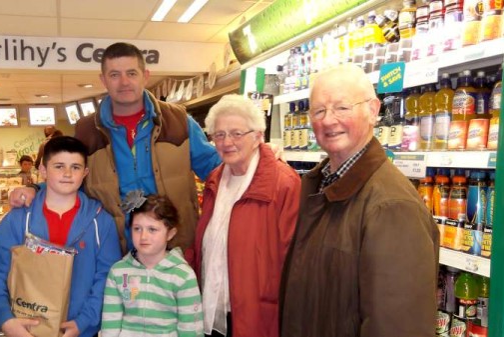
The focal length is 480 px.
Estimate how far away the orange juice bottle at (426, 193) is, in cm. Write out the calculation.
Endpoints: (432, 169), (431, 212)
True size: about 21.2 cm
Apparent size = sqrt((432 - 431)^2 + (212 - 169)^2) = 43 px
Depth = focal length * true size / apparent size = 480 * 21.2 / 43 = 236.7 cm
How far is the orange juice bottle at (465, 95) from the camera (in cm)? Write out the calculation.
Endpoints: (466, 70), (463, 120)
True size: about 21.9 cm
Apparent size = sqrt((466 - 463)^2 + (120 - 70)^2) = 50 px
Depth = focal length * true size / apparent size = 480 * 21.9 / 50 = 210.2 cm
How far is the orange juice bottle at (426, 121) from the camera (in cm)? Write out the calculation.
Endpoints: (427, 85), (425, 150)
True size: about 30.6 cm
Apparent size = sqrt((427 - 425)^2 + (150 - 85)^2) = 65 px
Depth = focal length * true size / apparent size = 480 * 30.6 / 65 = 226.0 cm
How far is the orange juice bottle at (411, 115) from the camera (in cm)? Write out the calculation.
Endpoints: (413, 88), (409, 150)
True size: about 30.6 cm
Apparent size = sqrt((413 - 409)^2 + (150 - 88)^2) = 62 px
Depth = focal length * true size / apparent size = 480 * 30.6 / 62 = 236.9 cm
